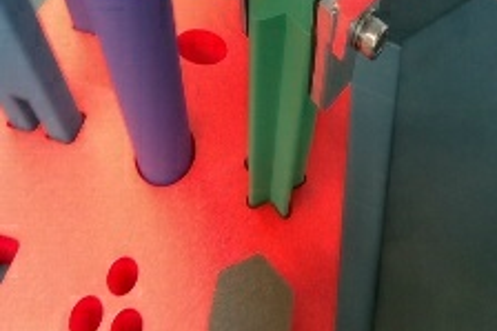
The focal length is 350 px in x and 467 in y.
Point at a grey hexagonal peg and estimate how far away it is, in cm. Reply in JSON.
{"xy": [245, 316], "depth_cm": 12.9}
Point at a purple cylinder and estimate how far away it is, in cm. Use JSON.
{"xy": [138, 45], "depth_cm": 14.0}
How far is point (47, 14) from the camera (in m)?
0.246
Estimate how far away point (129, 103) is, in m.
0.159
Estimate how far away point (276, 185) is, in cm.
18.6
